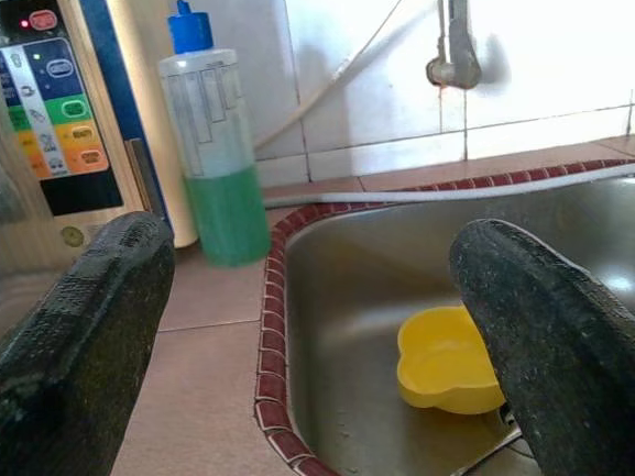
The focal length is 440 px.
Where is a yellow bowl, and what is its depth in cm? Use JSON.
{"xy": [445, 371], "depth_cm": 39.3}
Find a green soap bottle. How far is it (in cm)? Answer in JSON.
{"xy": [200, 82], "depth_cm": 31.5}
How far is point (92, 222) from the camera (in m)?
0.364
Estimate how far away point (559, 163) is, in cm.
48.6
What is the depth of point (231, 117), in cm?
33.3
